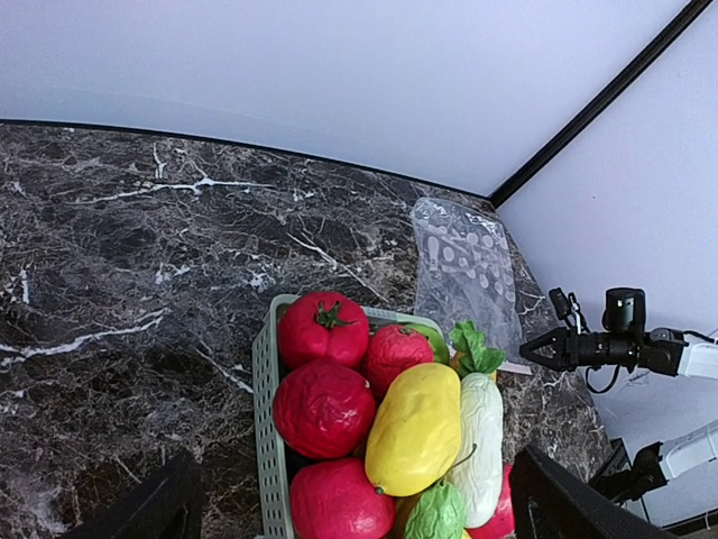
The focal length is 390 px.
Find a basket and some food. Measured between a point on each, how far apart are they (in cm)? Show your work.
Basket: pixel (270, 504), depth ≈ 27.7 cm
Food: pixel (325, 407), depth ≈ 24.2 cm
Difference in the image plane ≈ 11.8 cm
Depth difference = 27.7 - 24.2 = 3.5 cm
Total distance = sqrt(difference in the image plane^2 + depth difference^2) = sqrt(11.8^2 + 3.5^2) = 12.3 cm
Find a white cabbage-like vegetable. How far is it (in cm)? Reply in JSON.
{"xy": [477, 477], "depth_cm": 24.1}
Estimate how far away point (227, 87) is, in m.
0.492
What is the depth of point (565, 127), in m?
0.832
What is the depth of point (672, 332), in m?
0.456
